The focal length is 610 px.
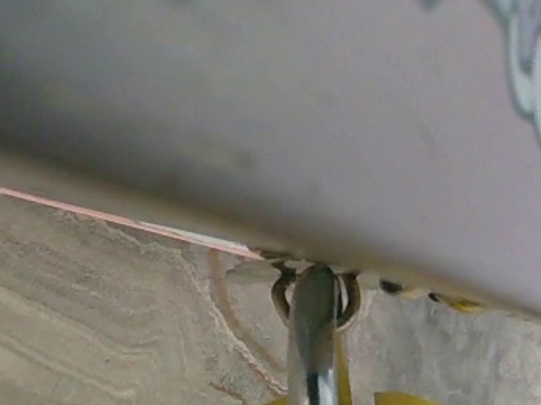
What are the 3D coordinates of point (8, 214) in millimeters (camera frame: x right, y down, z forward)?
(-38, 2, 94)

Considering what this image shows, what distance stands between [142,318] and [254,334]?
3.5 centimetres

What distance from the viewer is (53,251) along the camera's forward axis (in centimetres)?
10.1

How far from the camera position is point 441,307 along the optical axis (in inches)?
9.13

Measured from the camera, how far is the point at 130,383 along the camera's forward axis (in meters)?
0.12

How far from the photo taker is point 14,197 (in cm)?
9.6

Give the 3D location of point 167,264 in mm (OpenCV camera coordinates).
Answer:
(-19, 12, 120)

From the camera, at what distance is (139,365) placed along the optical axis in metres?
0.12

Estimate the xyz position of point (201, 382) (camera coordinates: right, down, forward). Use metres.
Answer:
(-0.014, 0.038, 0.131)

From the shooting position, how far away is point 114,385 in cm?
11.3

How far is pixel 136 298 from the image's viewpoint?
11.5 centimetres

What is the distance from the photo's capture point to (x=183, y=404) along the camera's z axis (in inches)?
5.00

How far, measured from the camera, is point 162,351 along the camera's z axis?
12.1 centimetres

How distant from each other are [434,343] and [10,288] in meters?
0.17

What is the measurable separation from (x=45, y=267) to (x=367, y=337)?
4.43 inches

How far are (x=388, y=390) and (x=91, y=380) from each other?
0.12m
